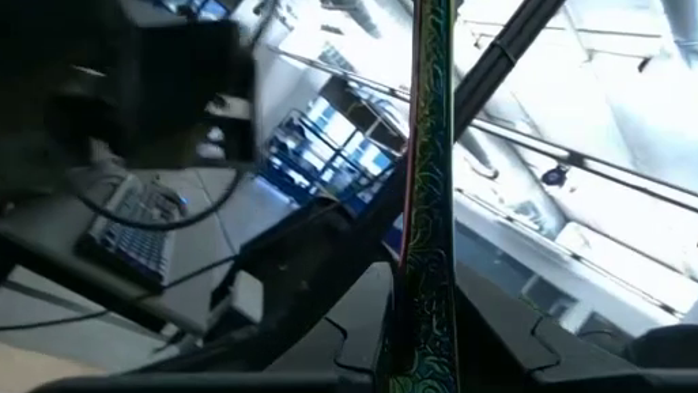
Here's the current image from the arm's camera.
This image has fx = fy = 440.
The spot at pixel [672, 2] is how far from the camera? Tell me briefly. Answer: 2.19 m.
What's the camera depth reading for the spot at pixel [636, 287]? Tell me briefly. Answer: Somewhere near 4.51 m.
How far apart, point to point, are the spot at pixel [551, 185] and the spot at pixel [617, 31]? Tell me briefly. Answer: The distance is about 2.09 m.
